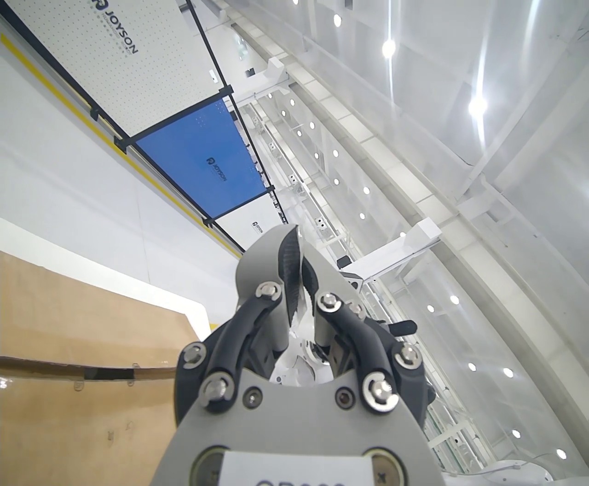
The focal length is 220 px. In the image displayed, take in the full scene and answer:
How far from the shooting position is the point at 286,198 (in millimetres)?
6998

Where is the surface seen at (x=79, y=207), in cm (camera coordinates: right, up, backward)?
(-129.0, 20.5, -120.7)

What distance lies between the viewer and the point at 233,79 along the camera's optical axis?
6.61m

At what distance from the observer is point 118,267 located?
51.18 inches

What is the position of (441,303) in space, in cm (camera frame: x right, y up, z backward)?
(341.5, -147.1, -526.1)

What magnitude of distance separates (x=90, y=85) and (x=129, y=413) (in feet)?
7.64

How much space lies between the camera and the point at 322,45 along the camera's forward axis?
5.42m

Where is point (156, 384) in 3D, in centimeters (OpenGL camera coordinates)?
(-18.4, -18.1, -26.7)

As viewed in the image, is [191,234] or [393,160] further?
[393,160]

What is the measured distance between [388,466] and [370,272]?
506.4cm

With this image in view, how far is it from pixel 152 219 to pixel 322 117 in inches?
237.57

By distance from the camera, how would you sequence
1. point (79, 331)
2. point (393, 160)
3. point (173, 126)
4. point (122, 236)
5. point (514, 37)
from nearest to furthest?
1. point (79, 331)
2. point (122, 236)
3. point (173, 126)
4. point (514, 37)
5. point (393, 160)

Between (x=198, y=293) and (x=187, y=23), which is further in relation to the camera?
(x=198, y=293)

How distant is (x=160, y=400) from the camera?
0.26 metres

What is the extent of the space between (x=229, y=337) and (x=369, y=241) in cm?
704.0

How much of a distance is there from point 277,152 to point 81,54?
20.413 feet

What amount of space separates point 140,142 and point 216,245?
154.2 cm

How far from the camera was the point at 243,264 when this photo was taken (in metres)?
0.11

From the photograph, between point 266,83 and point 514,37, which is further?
point 266,83

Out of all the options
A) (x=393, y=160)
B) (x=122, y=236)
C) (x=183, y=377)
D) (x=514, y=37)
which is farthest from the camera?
(x=393, y=160)

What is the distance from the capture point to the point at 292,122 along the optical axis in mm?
7652

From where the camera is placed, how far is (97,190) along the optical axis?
4.621ft

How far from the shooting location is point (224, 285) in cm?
273.6
